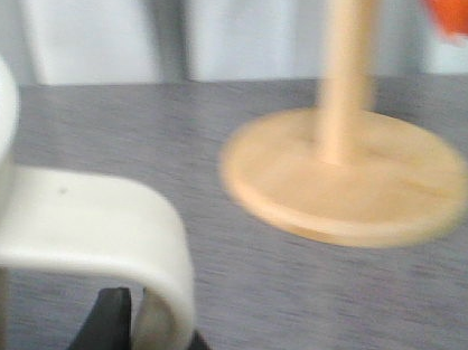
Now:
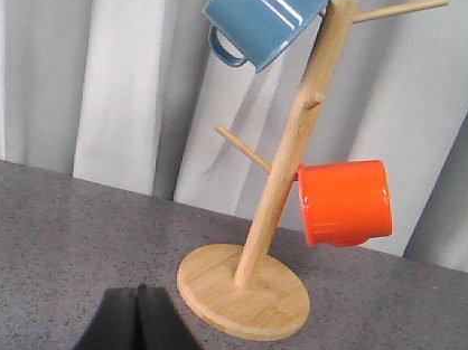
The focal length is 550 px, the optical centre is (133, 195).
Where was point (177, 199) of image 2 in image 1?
[196, 76]
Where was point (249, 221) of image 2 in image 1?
[311, 77]
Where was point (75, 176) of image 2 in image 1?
[43, 82]
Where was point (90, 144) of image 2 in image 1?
[49, 29]
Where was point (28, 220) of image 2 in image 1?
out of view
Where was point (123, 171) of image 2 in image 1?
[108, 56]
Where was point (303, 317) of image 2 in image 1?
[463, 187]
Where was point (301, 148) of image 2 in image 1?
out of view
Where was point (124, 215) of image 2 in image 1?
[123, 113]
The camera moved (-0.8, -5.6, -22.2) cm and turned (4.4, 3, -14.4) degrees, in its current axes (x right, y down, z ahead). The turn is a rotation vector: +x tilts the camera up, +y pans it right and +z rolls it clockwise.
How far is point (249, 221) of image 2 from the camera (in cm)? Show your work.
Match in image 1: (311, 77)
Lens distortion: small
Corrected for the turn = (311, 77) rotated by (-4.4, -3, 14.4) degrees = (296, 165)
Shift in y = 165 − 221 = -56 px
Pixels from centre = 165 − 195 = -30 px
Depth = (focal length × move down − pixels from centre × move ahead) / shift = (550 × (-5.6) − (-30) × (-22.2)) / (-56) = (-3080 − 666) / (-56) = -3746 / (-56) = 66.9 cm
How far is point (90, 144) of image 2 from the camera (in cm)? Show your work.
Match in image 1: (49, 29)
Lens distortion: small
Corrected for the turn = (49, 29) rotated by (-4.4, -3, 14.4) degrees = (60, 54)
Shift in y = 54 − 144 = -90 px
Pixels from centre = 54 − 195 = -141 px
Depth = (focal length × move down − pixels from centre × move ahead) / shift = (550 × (-5.6) − (-141) × (-22.2)) / (-90) = (-3080 − 3130.2) / (-90) = -6210.2 / (-90) = 69.0 cm
